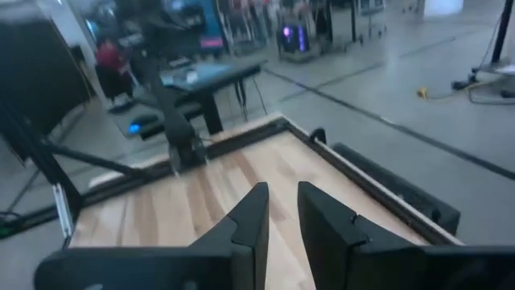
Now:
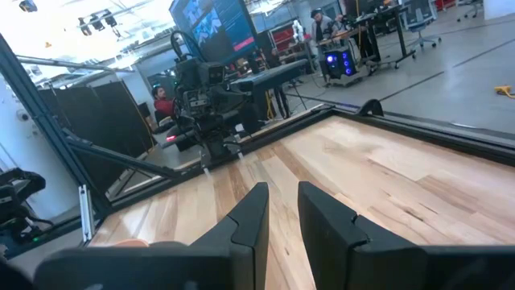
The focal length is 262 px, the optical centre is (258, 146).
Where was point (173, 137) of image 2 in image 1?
[137, 127]
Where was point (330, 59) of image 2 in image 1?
[286, 31]
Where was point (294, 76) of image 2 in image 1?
[255, 72]
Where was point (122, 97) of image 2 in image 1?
[53, 42]
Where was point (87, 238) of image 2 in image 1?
[67, 235]
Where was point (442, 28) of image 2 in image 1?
[389, 17]
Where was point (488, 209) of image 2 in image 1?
hidden
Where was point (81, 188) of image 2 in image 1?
[55, 186]
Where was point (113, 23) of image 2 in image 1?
out of view
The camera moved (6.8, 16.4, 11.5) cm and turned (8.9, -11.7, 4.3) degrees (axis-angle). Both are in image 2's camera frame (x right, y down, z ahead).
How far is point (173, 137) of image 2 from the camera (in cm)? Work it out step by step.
Same point in image 1: (137, 127)
Lens distortion: small
With the camera's turn undone = (137, 127) rotated by (-8.9, 11.7, -4.3) degrees = (197, 174)
Shift in y = 174 - 137 = 37 px
Pixels from centre = 174 - 146 = 28 px
Depth = (focal length × move down - pixels from centre × move ahead) / shift = (262 × 16.4 - 28 × 11.5) / 37 = (4296.8 - 322) / 37 = 3974.8 / 37 = 107.4 cm
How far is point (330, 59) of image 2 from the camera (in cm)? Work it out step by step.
Same point in image 1: (286, 31)
Lens distortion: small
With the camera's turn undone = (286, 31) rotated by (-8.9, 11.7, -4.3) degrees = (332, 70)
Shift in y = 70 - 59 = 11 px
Pixels from centre = 70 - 146 = -76 px
Depth = (focal length × move down - pixels from centre × move ahead) / shift = (262 × 16.4 - (-76) × 11.5) / 11 = (4296.8 - (-874)) / 11 = 5170.8 / 11 = 470.1 cm
